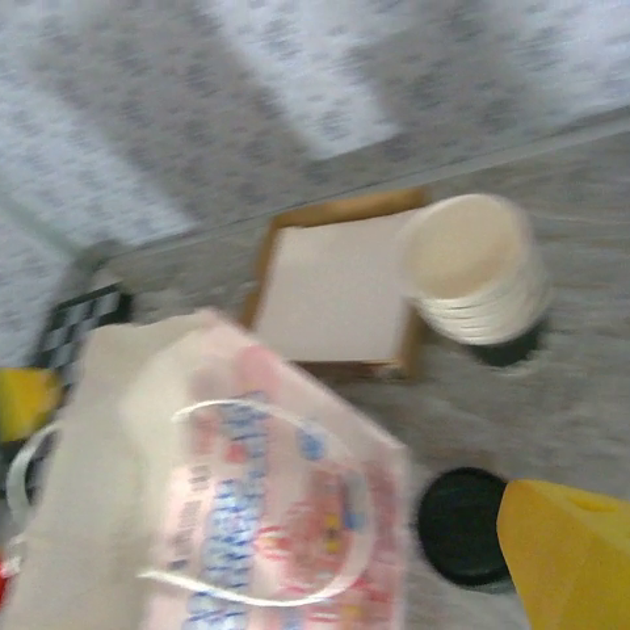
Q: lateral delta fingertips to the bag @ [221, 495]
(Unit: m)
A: 0.012 m left
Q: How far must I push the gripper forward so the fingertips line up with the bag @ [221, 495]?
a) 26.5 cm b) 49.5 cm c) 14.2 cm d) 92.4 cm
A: c)
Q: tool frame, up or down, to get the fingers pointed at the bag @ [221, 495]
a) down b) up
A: a)
